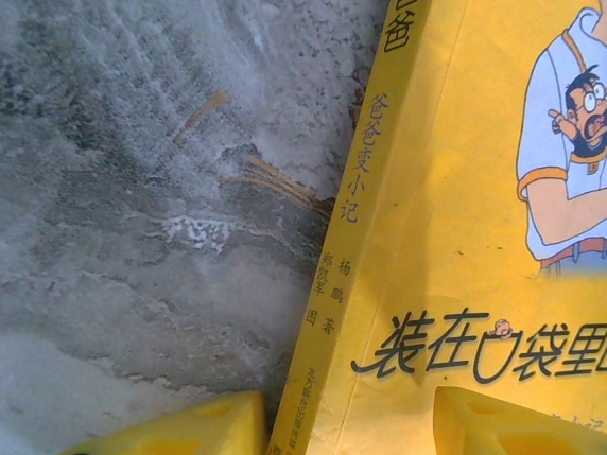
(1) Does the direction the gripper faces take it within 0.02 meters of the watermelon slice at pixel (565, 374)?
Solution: I can't see the watermelon slice here.
(2) Measure how far the book at pixel (474, 212) sits above or below the gripper's centerline in the wrist view. Measure in metres.
Solution: 0.042 meters up
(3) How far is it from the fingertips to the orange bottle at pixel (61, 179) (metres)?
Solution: I don't see an orange bottle.
